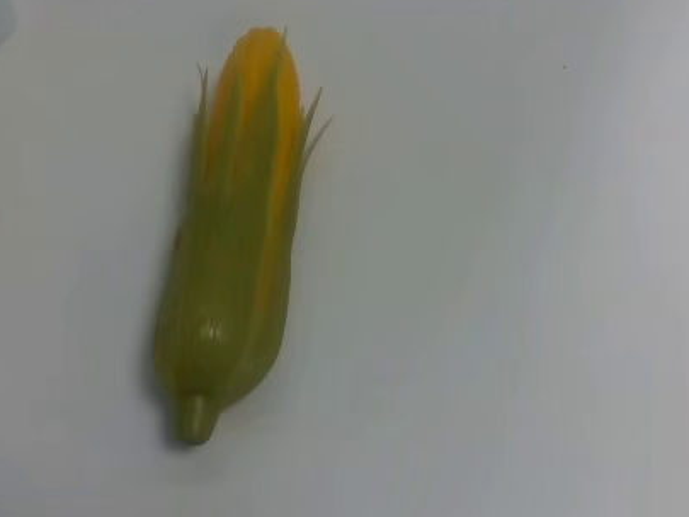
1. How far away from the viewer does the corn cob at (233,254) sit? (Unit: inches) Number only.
15.0
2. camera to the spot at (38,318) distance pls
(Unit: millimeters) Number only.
416
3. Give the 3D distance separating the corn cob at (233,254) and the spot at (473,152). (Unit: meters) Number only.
0.140
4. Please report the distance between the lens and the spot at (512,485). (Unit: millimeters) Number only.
374
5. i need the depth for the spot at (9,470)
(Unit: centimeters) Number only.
37.9
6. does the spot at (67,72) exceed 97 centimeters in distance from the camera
no
